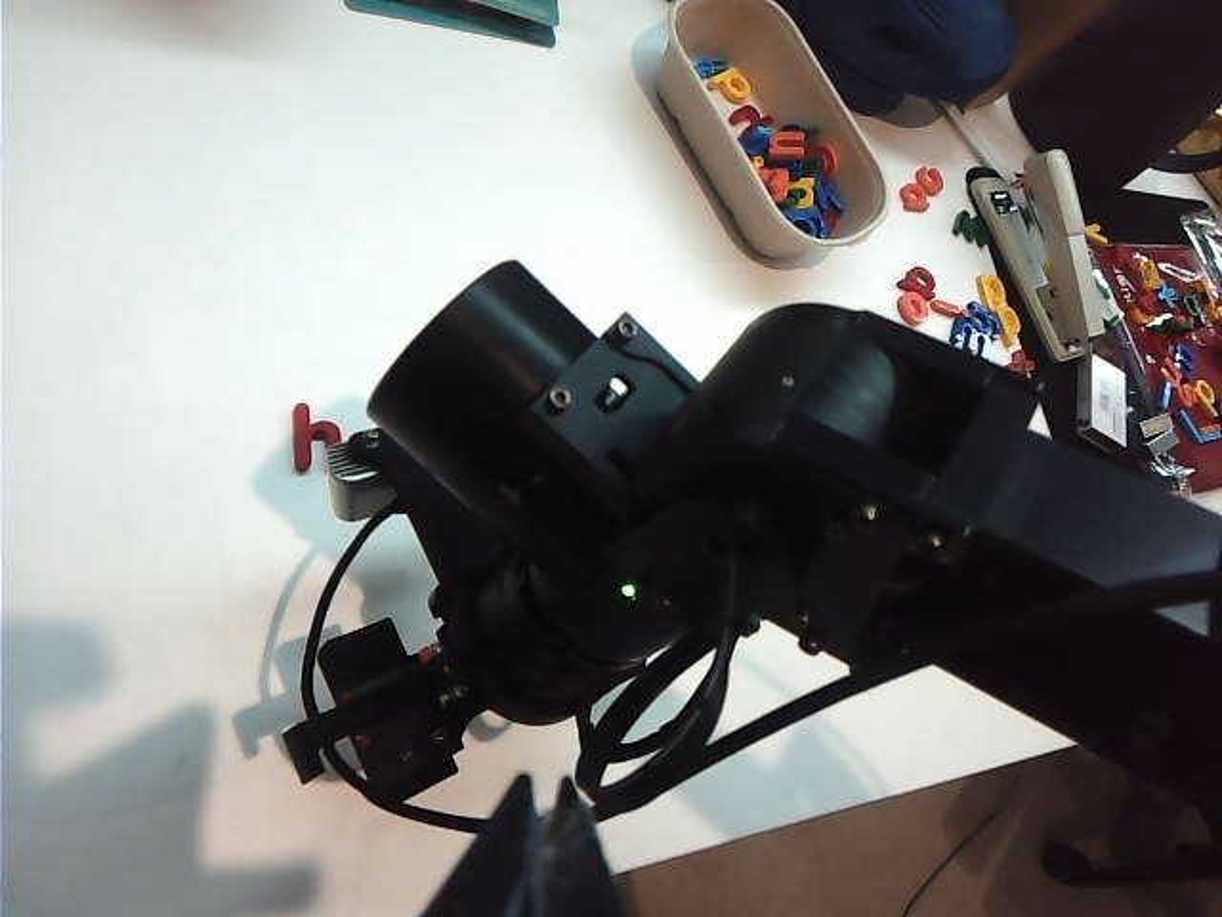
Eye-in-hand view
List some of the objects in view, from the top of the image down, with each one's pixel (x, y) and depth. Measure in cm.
- beige plastic container: [758, 37], 59.8 cm
- grey stapler: [1037, 226], 67.9 cm
- red plastic letter: [304, 430], 40.3 cm

